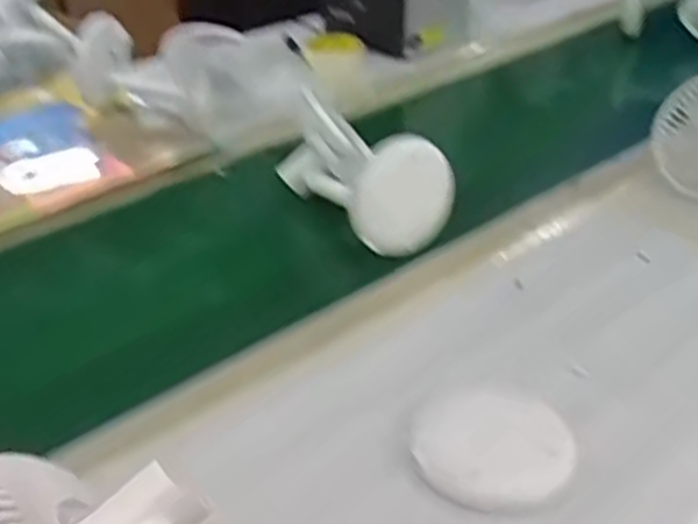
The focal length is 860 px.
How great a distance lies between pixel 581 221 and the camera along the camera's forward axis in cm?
82.9

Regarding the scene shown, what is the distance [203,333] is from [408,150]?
24.6 cm

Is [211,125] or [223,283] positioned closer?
[223,283]

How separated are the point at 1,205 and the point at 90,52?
0.260 meters

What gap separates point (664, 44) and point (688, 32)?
37 millimetres

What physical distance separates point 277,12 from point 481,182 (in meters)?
0.537

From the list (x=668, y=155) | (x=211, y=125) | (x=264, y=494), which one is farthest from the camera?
(x=211, y=125)

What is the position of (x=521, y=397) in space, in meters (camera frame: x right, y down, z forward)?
(0.128, 0.101, 0.641)

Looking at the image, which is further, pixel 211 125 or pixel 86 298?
pixel 211 125

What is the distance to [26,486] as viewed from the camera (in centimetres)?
36.7

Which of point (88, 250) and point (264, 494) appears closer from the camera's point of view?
point (264, 494)

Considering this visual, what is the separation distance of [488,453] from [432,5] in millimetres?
793

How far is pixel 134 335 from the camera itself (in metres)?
0.714

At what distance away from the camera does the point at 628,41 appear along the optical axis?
4.514 feet

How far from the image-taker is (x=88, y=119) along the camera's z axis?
1063 millimetres

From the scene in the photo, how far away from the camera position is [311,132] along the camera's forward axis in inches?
34.54

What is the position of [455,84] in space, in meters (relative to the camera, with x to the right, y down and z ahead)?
(0.166, -0.276, 1.347)

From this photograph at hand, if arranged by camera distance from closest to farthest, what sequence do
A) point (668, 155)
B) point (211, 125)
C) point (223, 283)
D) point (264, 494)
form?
point (264, 494) → point (223, 283) → point (668, 155) → point (211, 125)

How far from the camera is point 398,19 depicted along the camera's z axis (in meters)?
1.213

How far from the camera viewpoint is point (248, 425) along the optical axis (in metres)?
0.645

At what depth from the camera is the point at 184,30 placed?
1.064 metres

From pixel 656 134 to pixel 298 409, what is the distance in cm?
52.4

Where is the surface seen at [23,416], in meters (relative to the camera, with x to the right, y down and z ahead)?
(-0.246, 0.117, 0.655)
